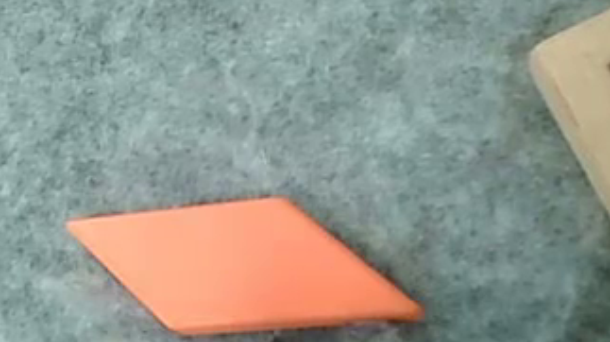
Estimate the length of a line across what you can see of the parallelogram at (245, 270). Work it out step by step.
True size ~ 2.5 cm
Edge pixels: (241, 200), (250, 330)
Size in pixels = sqrt((250 - 241)**2 + (330 - 200)**2) = 130 px
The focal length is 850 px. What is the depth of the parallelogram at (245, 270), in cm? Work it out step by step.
Depth = focal length * true size / size in pixels = 850 * 2.5 / 130 = 16.3 cm
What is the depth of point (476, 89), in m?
0.16
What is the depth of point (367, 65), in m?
0.17
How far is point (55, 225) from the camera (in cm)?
18.2
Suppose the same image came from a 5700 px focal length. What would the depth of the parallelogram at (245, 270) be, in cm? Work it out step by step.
Depth = focal length * true size / size in pixels = 5700 * 2.5 / 130 = 109.6 cm
